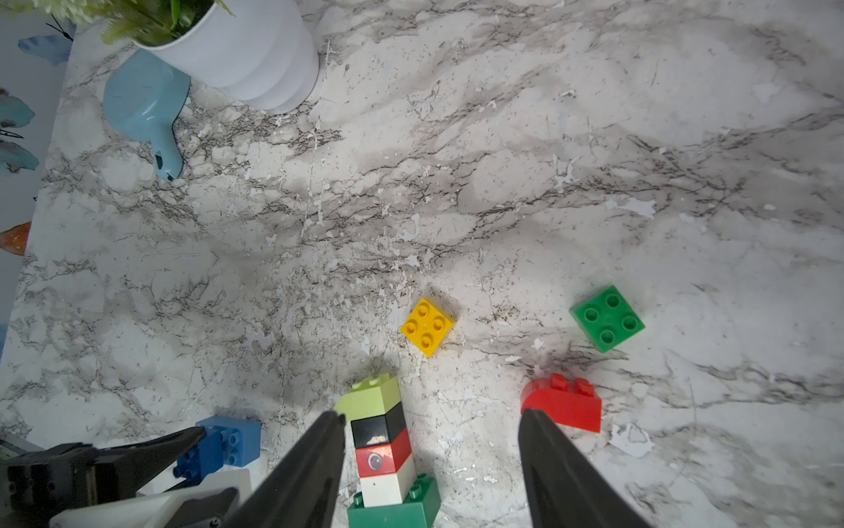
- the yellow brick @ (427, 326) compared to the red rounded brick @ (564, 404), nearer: red rounded brick
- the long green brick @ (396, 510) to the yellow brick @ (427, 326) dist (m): 0.123
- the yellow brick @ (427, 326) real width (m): 0.032
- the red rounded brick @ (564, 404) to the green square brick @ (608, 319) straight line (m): 0.060
